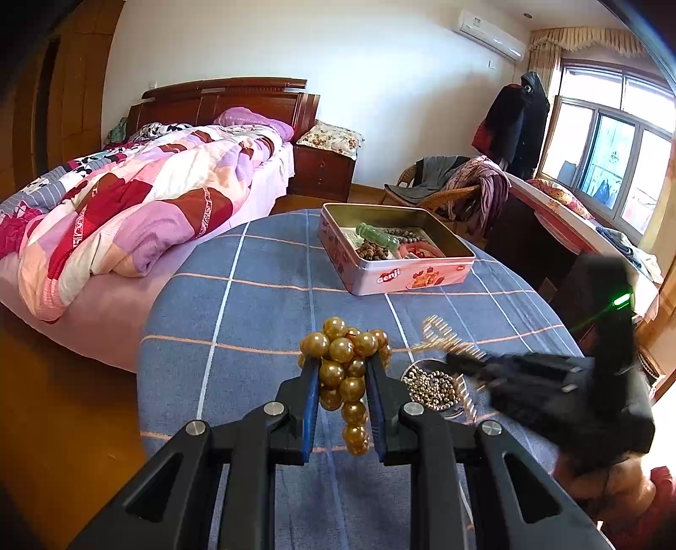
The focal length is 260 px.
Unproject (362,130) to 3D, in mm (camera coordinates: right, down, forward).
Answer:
(208, -1518, 2119)

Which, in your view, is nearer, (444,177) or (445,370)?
(445,370)

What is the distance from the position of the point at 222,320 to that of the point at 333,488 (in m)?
0.171

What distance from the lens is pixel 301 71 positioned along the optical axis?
1722 millimetres

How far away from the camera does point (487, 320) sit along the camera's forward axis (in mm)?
309

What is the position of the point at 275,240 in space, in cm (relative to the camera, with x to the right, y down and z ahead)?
(-8.9, -7.0, 34.2)

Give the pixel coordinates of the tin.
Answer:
(406, 279)

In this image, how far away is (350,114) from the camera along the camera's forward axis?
201.2 cm

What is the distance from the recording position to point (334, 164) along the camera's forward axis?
6.568 ft

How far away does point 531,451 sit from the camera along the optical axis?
16.0cm

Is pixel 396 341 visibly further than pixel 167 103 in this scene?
No

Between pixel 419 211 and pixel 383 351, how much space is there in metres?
0.382

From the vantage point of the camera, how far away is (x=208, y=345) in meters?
0.198

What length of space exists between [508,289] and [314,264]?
1.059 ft

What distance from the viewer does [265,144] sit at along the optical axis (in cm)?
129.4

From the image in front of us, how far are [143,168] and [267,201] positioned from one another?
0.754 meters

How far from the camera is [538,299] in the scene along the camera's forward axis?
0.367 m

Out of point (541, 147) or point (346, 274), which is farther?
point (541, 147)
